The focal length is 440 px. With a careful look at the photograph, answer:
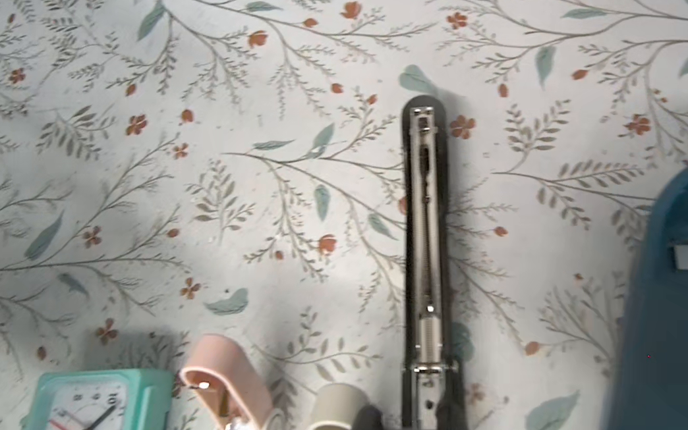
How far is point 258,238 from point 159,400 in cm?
9.5

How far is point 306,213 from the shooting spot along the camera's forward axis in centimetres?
28.8

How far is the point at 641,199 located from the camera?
0.232m

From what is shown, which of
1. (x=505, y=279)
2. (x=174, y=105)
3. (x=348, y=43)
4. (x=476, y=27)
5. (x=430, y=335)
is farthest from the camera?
(x=174, y=105)

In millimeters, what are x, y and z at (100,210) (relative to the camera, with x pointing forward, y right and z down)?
(331, -161, -5)

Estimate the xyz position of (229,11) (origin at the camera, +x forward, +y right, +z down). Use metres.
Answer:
(0.359, -0.088, -0.152)

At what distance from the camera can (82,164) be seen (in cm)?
34.8

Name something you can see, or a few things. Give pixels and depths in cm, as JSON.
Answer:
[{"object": "blue tub", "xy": [685, 410], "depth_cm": 19.5}, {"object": "long black stapler", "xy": [421, 232], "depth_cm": 23.5}]

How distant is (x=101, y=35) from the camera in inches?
15.18

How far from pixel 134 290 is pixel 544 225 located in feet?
0.831

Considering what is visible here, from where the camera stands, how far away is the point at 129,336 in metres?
0.296

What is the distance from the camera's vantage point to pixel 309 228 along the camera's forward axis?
0.284 metres

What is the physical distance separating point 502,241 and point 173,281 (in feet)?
0.663

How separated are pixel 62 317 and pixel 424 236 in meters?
0.234

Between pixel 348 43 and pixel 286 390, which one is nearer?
pixel 286 390

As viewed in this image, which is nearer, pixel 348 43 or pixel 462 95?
pixel 462 95

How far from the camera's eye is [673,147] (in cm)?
23.5

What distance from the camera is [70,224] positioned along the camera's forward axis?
0.334m
